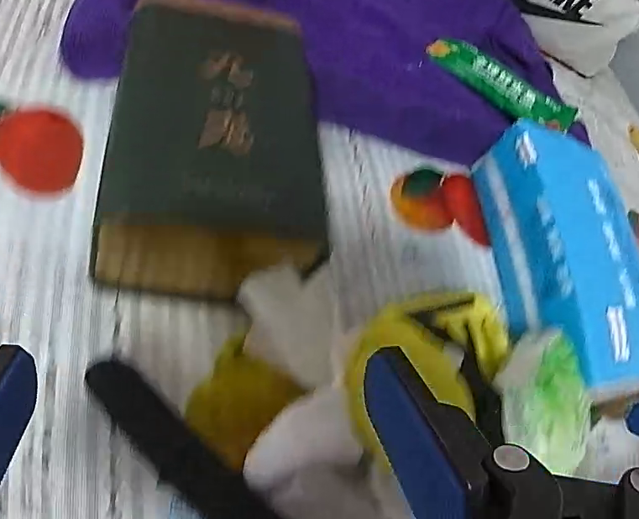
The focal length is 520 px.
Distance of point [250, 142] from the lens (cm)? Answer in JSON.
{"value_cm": 17.6}
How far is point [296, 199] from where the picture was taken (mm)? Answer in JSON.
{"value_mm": 174}
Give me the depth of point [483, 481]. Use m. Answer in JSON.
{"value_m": 0.076}
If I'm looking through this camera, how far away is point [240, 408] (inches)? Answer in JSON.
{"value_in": 7.7}
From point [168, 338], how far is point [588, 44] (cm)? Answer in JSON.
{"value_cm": 52.9}
